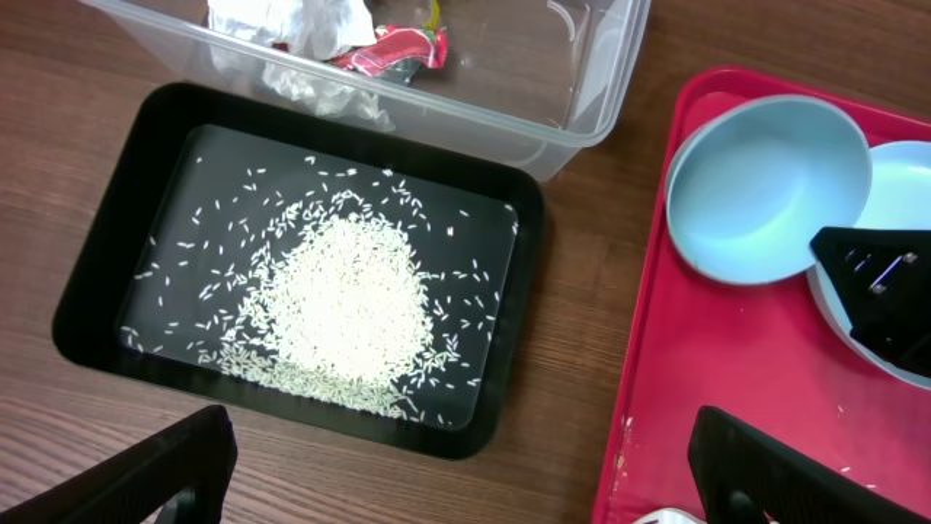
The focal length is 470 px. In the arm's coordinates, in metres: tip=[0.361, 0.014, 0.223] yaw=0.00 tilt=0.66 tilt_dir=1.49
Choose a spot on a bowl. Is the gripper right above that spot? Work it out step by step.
Bowl: at (774, 169)
Going straight down, the gripper lands at: (443, 379)
Offset right in the picture ≈ 0.243 m
Offset up in the picture ≈ 0.153 m
Picture right, in the arm's axes = (cos(yaw), sin(yaw)) = (cos(0.00), sin(0.00)) = (1.000, 0.000)
Picture up, in the arm's axes = (-sin(yaw), cos(yaw)) = (0.000, 1.000)
Move = offset right * picture right + offset up * picture up = 0.243 * (1.000, 0.000) + 0.153 * (0.000, 1.000) = (0.243, 0.153) m
Target = tip + move = (0.361, 0.014) + (0.243, 0.153) = (0.604, 0.167) m
Length of the move = sqrt(0.243^2 + 0.153^2) = 0.287 m
Lined up (within 0.02 m)? 0.287 >= 0.02, so no
